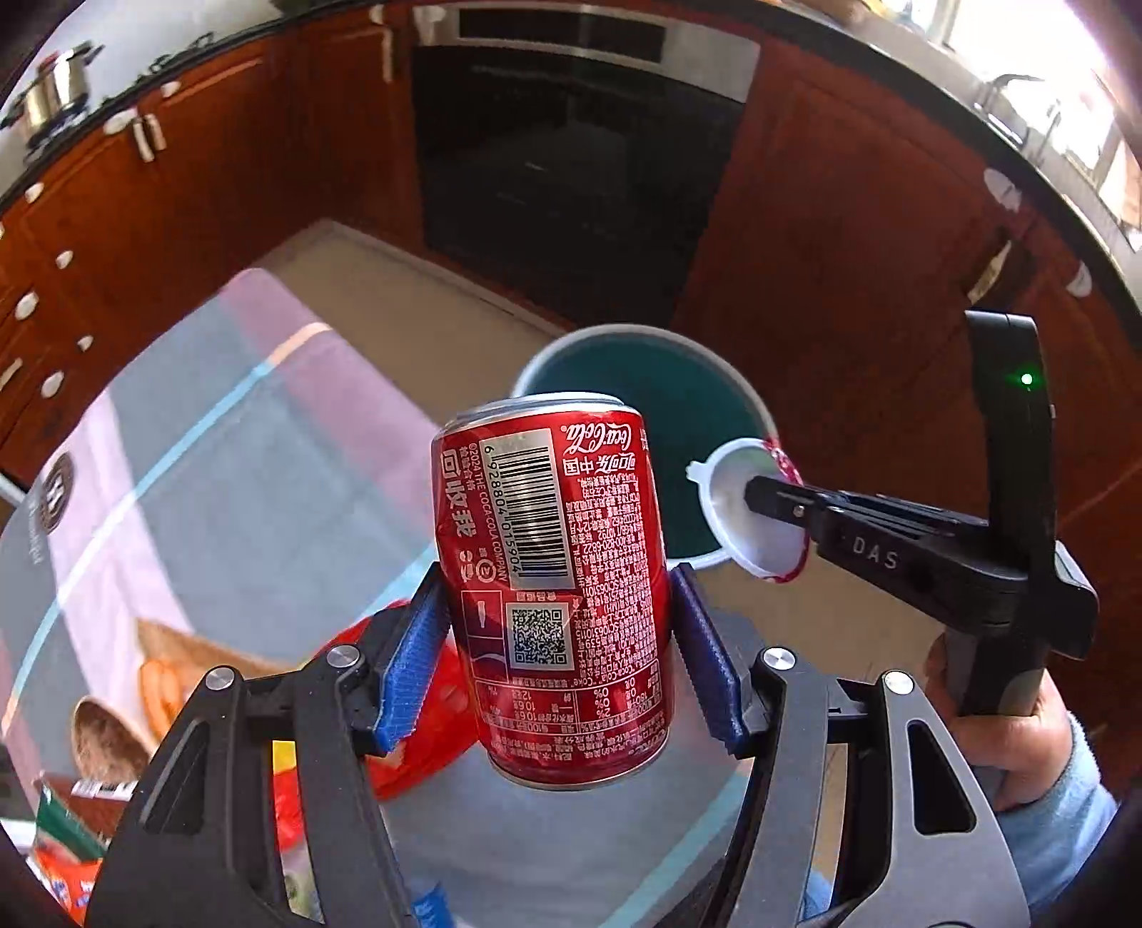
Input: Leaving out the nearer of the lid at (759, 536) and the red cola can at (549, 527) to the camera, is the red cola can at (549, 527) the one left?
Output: no
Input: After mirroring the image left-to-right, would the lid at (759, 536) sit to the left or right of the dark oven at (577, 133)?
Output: left
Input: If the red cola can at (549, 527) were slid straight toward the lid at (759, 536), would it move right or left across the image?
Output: right
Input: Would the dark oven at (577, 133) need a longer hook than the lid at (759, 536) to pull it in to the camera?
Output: yes
